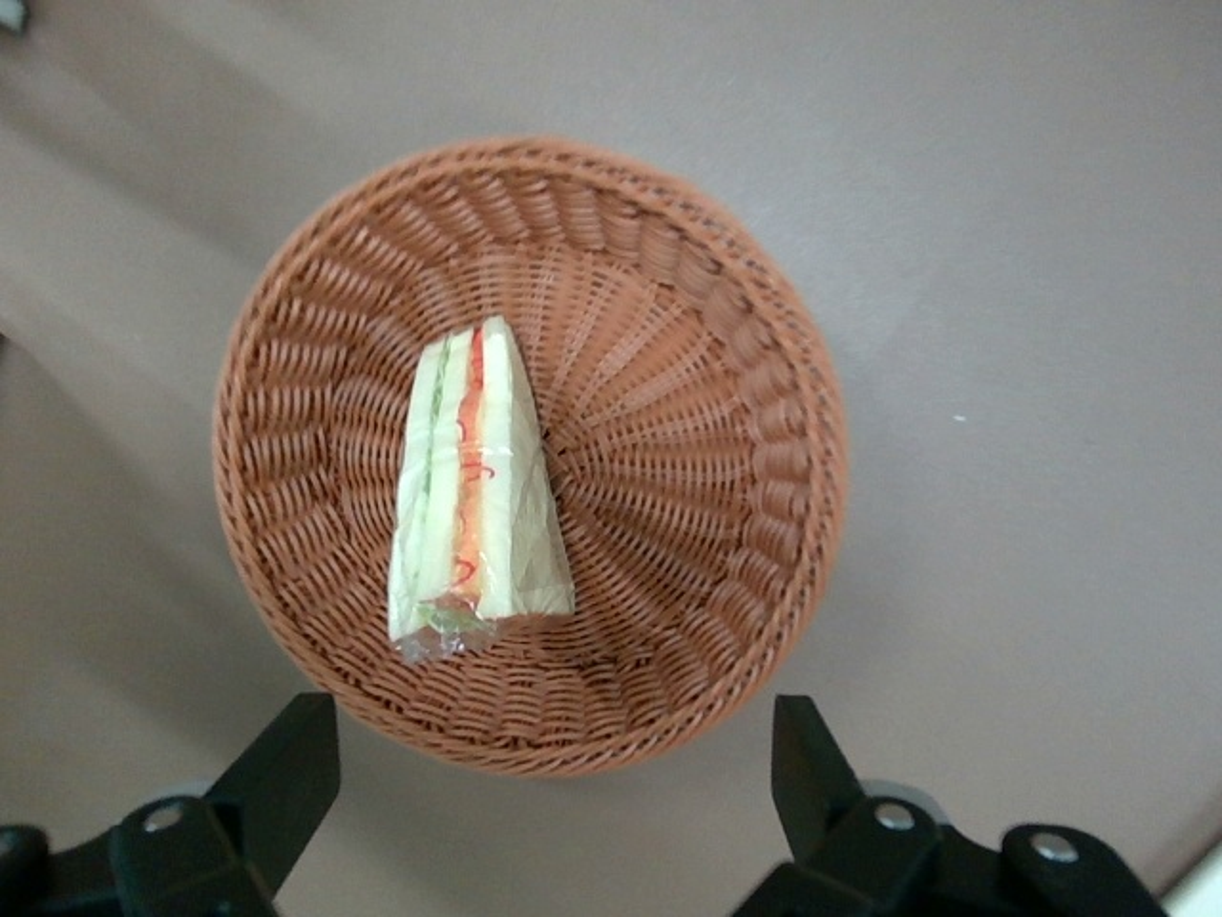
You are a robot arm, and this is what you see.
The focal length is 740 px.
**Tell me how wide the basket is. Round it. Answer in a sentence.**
To fit around the basket, the fingers should spread 11 in.

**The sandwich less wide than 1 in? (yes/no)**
No.

